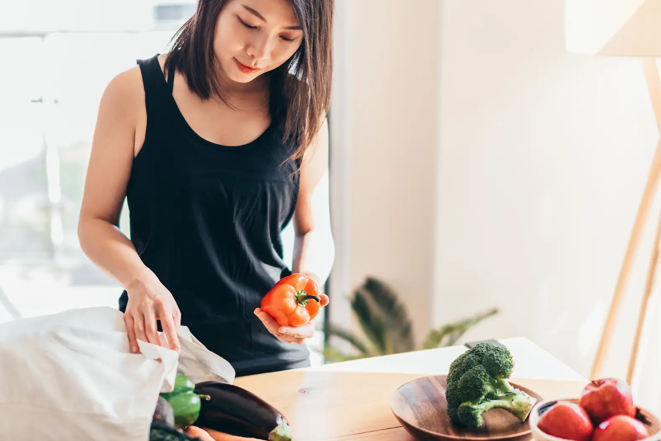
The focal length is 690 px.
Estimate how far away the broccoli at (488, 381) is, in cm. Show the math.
Edge pixels: (446, 400), (536, 400)
Real size ~ 14.6 cm
Apparent size = 536 - 446 = 90 px
Distance = focal length * real size / apparent size = 690 * 14.6 / 90 = 111.9 cm
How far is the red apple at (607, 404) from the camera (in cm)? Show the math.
Edge pixels: (579, 404), (631, 393)
Real size ~ 7.4 cm
Apparent size = sqrt((631 - 579)**2 + (404 - 393)**2) = 53 px
Distance = focal length * real size / apparent size = 690 * 7.4 / 53 = 96.3 cm
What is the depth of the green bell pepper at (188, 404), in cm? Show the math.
Edge pixels: (161, 393), (194, 422)
Real size ~ 6.7 cm
Apparent size = sqrt((194 - 161)**2 + (422 - 393)**2) = 44 px
Distance = focal length * real size / apparent size = 690 * 6.7 / 44 = 105.1 cm
